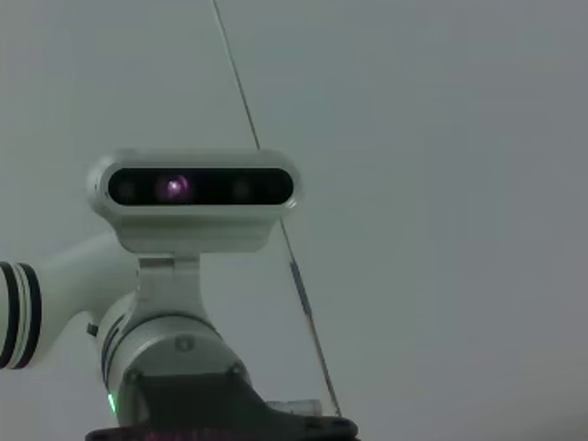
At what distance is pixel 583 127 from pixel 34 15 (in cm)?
42.2

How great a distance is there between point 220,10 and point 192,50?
3.7 centimetres

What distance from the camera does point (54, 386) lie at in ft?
2.434

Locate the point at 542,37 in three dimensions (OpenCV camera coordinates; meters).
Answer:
(0.187, -0.139, 0.785)

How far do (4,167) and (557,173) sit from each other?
0.417 m

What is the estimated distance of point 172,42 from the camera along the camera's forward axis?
747mm

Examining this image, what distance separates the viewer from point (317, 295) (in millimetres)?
778

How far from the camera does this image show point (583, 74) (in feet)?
2.606

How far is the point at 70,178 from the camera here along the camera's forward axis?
0.733 m

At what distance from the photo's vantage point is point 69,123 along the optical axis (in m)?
0.725

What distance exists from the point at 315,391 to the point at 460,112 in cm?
24.0

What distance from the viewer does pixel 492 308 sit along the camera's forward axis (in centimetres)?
79.0

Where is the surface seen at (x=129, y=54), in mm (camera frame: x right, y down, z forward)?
(-123, -124, 743)

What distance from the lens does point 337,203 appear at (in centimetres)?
76.2

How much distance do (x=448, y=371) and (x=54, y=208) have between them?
0.328 metres

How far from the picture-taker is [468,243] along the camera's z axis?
2.558 feet

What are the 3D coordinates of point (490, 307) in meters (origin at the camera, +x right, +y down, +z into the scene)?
(0.150, 0.066, 0.789)

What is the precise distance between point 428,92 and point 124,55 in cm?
23.0
